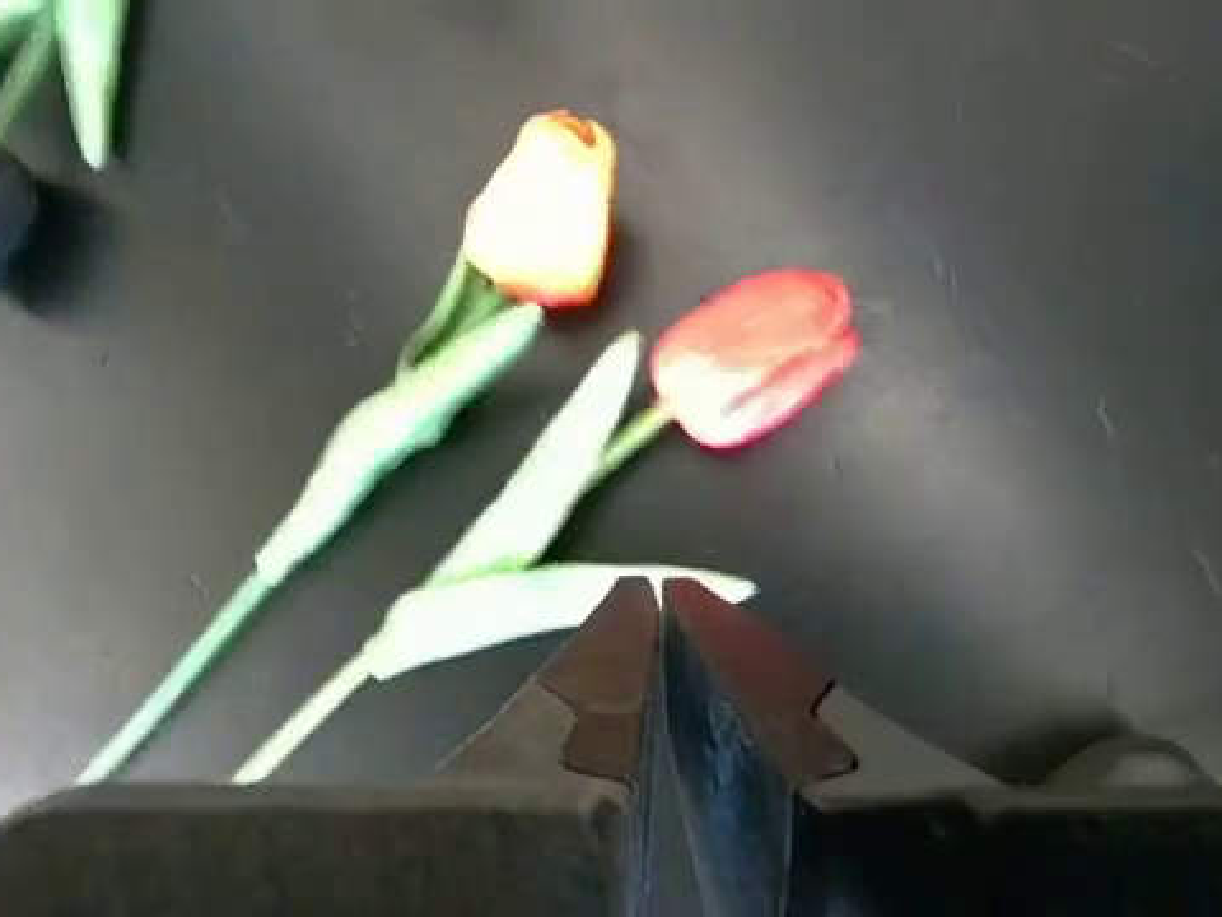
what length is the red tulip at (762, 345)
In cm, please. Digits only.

4.6

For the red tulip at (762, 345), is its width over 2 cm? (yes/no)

yes

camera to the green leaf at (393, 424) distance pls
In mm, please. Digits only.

204

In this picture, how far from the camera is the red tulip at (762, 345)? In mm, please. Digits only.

177

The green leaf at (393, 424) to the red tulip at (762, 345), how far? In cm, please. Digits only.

9.1

